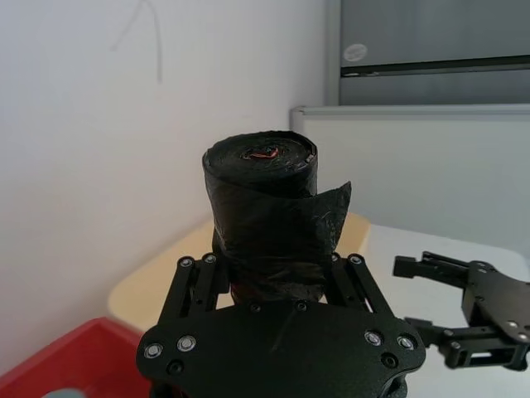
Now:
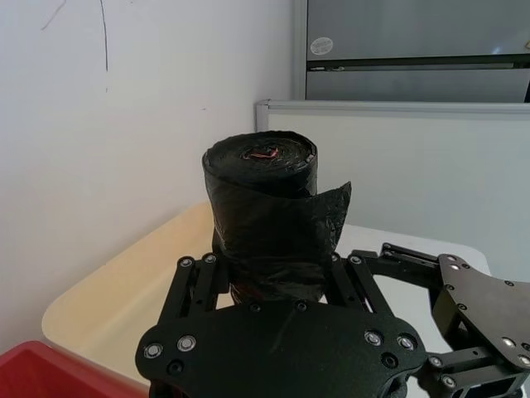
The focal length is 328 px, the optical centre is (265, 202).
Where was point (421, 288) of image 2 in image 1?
[455, 288]
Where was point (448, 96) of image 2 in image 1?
[488, 97]
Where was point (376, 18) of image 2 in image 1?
[411, 22]
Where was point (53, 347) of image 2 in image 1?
[118, 322]
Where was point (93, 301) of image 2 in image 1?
[148, 288]
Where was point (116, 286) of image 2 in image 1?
[166, 276]
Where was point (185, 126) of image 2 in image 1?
[226, 132]
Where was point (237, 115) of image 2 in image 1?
[272, 122]
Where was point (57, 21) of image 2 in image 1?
[122, 43]
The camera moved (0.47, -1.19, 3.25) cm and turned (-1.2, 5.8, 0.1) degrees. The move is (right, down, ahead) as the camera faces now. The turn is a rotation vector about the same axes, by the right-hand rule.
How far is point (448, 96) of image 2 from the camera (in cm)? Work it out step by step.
Same point in image 1: (488, 97)
Lens distortion: small
Without the rotation = (488, 97) rotated by (1.2, -5.8, -0.1) degrees = (444, 96)
Parallax in x = 444 - 448 = -4 px, too small to triangulate
Depth ≈ 99.4 cm
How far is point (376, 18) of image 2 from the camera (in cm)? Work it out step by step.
Same point in image 1: (411, 22)
Lens distortion: small
Without the rotation = (411, 22) rotated by (1.2, -5.8, -0.1) degrees = (374, 20)
Parallax in x = 374 - 376 = -2 px, too small to triangulate
Depth ≈ 98.1 cm
